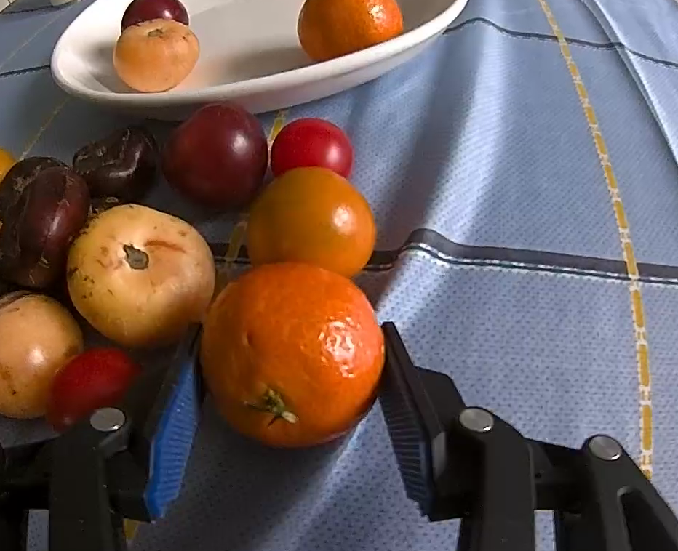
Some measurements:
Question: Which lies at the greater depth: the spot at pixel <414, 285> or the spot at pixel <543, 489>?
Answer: The spot at pixel <414, 285>.

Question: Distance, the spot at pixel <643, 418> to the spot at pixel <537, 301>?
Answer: 5.6 centimetres.

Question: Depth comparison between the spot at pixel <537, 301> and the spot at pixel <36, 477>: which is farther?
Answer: The spot at pixel <537, 301>.

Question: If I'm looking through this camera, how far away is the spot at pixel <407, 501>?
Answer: 11.1 centimetres.

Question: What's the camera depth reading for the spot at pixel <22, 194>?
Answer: 12.3 centimetres.

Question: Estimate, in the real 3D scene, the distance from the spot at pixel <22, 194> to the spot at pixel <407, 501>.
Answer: 15.5 centimetres.

